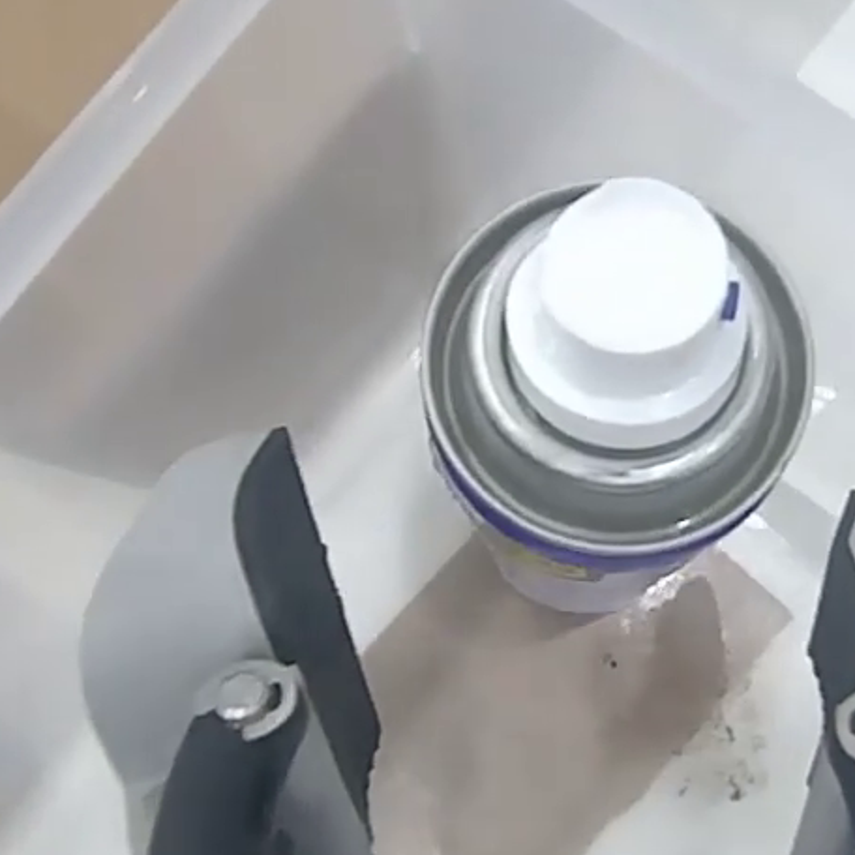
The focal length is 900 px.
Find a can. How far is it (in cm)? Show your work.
Pixel: (591, 492)
Edges: (495, 219), (724, 535)
Apparent size = √((724 − 495)² + (535 − 219)²) = 390 px
Real size ≈ 4.2 cm
Distance = focal length × real size / apparent size = 900 × 4.2 / 390 = 9.7 cm
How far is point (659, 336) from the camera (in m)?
0.077
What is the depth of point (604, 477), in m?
0.091
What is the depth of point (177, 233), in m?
0.115
